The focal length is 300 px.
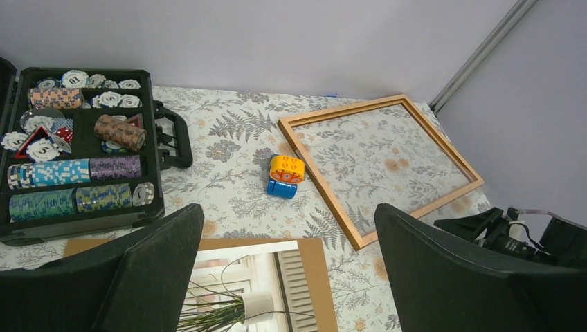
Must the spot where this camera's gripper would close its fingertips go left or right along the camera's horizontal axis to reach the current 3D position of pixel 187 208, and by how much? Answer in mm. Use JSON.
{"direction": "left", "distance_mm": 46}

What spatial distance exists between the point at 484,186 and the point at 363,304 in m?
0.550

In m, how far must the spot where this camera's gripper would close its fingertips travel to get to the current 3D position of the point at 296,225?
0.419

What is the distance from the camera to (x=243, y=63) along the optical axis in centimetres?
66.6

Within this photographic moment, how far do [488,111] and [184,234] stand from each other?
91.4cm

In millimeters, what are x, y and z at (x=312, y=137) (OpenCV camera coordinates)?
(41, -74, 703)

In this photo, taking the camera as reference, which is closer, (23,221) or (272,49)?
(23,221)

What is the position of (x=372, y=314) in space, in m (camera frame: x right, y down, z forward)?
(0.130, 0.245, 0.500)

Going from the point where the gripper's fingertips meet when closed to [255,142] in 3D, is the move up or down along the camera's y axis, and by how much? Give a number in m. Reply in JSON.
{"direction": "up", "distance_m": 0.078}

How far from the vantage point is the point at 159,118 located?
0.596 metres

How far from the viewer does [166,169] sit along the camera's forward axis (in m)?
0.510

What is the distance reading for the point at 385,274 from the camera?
550mm

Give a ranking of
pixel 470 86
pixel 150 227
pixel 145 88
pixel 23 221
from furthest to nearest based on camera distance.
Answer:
pixel 470 86 > pixel 145 88 > pixel 23 221 > pixel 150 227

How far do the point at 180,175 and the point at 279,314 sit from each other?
30.0 centimetres

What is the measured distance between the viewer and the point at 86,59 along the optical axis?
572 mm

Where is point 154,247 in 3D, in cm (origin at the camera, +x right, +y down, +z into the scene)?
(-4.6, 2.6, 9.6)

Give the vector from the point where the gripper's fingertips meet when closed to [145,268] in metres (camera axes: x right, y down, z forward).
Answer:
(-0.044, 0.012, -0.059)

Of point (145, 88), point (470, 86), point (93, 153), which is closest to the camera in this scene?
point (93, 153)

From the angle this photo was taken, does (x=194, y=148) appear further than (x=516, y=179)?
No

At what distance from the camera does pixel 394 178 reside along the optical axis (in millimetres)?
701

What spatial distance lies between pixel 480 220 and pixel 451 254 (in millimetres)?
573

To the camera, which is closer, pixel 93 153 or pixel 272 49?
pixel 93 153

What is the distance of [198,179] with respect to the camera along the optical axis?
558 millimetres

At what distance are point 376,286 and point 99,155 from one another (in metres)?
0.520

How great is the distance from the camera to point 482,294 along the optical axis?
0.217ft

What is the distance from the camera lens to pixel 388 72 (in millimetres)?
799

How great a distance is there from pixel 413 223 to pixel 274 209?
465mm
